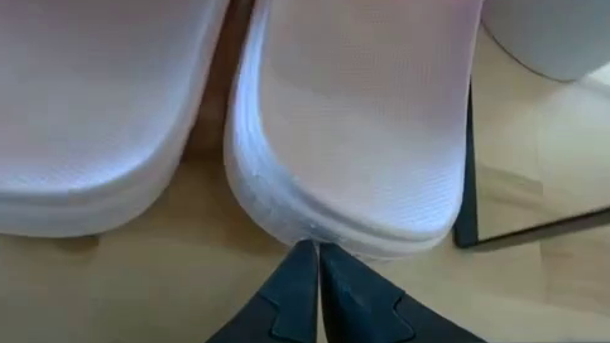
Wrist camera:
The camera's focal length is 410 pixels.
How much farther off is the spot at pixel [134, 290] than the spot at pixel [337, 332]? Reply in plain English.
The gap is 0.028 m.
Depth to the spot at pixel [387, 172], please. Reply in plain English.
The spot at pixel [387, 172] sits about 0.116 m away.
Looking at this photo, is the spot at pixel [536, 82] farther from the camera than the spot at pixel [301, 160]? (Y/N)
Y
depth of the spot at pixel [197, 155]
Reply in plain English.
Somewhere near 0.133 m.
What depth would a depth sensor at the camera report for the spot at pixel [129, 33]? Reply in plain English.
Depth: 0.112 m.
